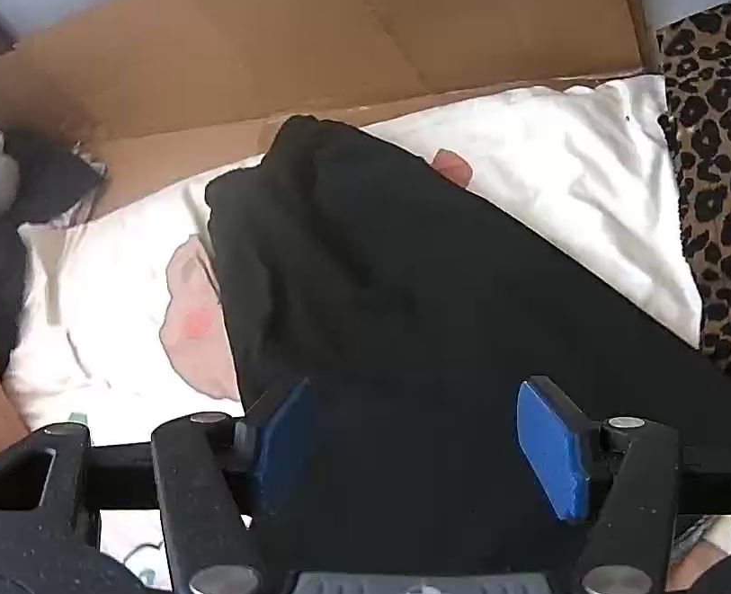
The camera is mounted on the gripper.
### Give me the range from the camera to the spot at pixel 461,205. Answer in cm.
54.5

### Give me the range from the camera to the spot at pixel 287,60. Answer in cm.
68.1

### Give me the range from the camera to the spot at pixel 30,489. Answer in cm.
8.2

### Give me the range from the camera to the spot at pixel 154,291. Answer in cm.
69.9

